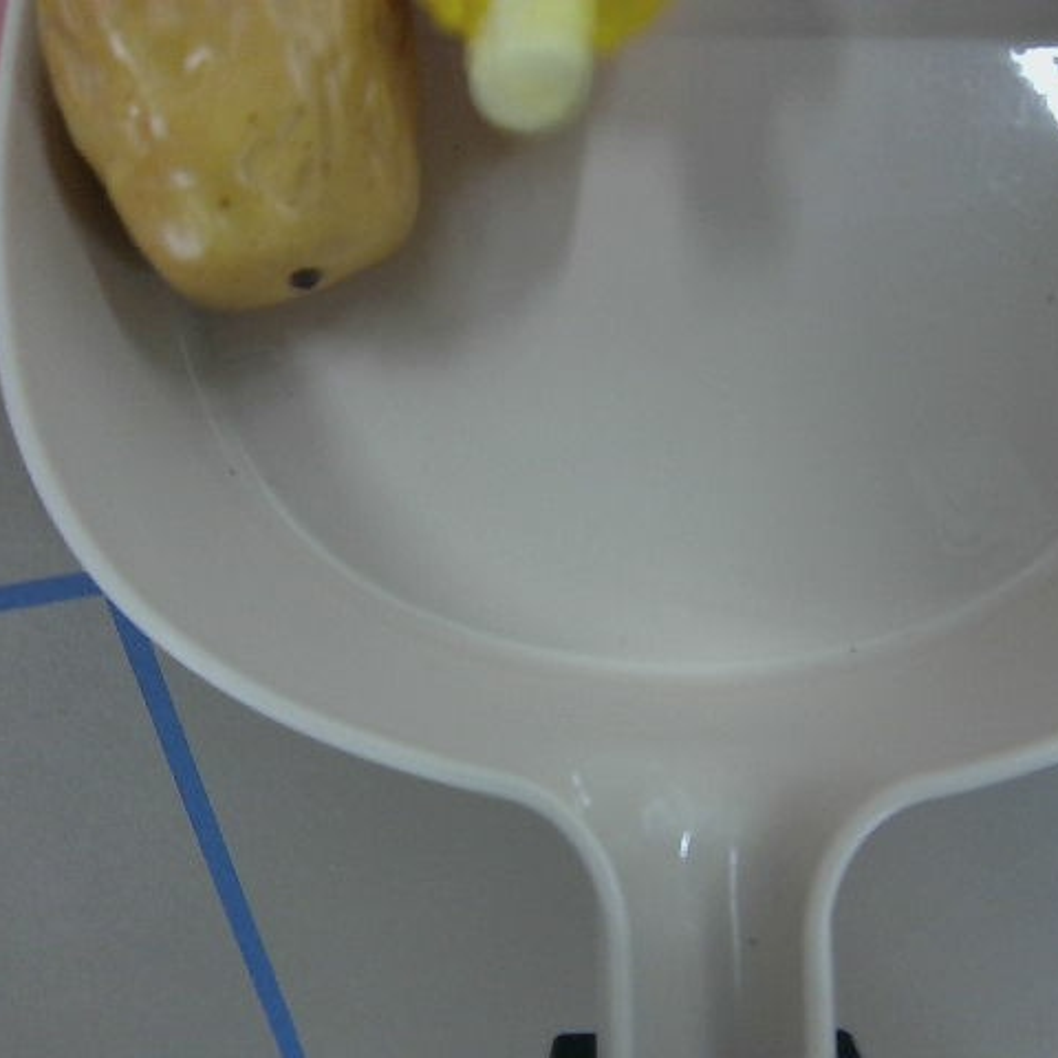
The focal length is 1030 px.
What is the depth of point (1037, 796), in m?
0.439
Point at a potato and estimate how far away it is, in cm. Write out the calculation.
Position in the image: (232, 144)
Edge pixels: (82, 155), (417, 155)
Size in pixels = 417 - 82 = 335 px
Real size ≈ 5.5 cm
Depth = focal length · real size / size in pixels = 1030 · 5.5 / 335 = 16.9 cm
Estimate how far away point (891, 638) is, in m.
0.185
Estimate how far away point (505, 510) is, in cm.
19.0
